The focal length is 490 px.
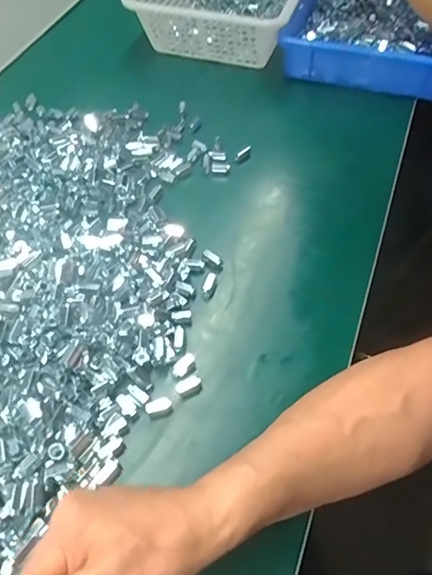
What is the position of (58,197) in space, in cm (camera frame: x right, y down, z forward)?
(-17.7, -10.2, 54.9)

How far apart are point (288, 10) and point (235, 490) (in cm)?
55.1

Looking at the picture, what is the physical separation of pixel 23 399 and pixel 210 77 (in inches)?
21.02

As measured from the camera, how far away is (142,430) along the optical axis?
0.41m

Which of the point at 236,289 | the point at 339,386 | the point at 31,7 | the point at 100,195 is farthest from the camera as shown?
the point at 31,7

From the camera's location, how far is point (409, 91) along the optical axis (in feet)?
2.02

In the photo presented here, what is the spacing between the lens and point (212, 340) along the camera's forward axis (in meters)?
0.46

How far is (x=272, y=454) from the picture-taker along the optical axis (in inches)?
12.69

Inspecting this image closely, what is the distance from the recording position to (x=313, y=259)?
19.70 inches

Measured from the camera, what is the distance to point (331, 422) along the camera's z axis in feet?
1.13

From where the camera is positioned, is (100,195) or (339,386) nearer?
(339,386)

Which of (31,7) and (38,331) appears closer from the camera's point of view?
(38,331)

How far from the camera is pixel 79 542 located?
281 millimetres

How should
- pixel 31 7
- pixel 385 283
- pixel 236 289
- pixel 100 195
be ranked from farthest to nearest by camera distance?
pixel 385 283 → pixel 31 7 → pixel 100 195 → pixel 236 289

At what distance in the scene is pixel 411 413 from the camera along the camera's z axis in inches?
13.51

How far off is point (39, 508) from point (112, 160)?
375mm

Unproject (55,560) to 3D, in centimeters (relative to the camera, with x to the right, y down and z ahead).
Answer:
(-8.7, 14.8, 27.7)

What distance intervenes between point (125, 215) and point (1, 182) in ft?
0.49

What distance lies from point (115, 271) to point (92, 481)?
179mm

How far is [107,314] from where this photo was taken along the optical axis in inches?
17.36

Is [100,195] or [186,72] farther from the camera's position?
[186,72]

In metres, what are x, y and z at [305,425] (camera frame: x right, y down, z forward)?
(0.062, 0.095, 0.342)

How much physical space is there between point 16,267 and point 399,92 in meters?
0.51
